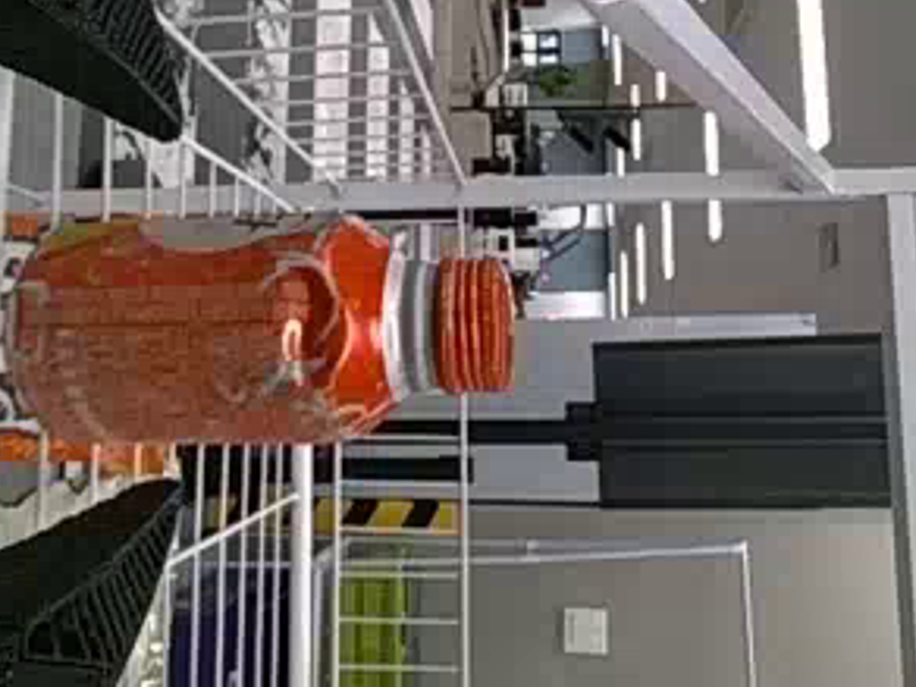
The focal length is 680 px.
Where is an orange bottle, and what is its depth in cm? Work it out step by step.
Position in the image: (208, 330)
Edges: (7, 329), (509, 329)
Apparent size = 509 - 7 = 502 px
Real size ≈ 12.8 cm
Distance = focal length · real size / apparent size = 680 · 12.8 / 502 = 17.3 cm
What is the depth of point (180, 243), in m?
0.176
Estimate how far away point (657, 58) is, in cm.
22.4
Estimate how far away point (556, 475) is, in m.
1.849
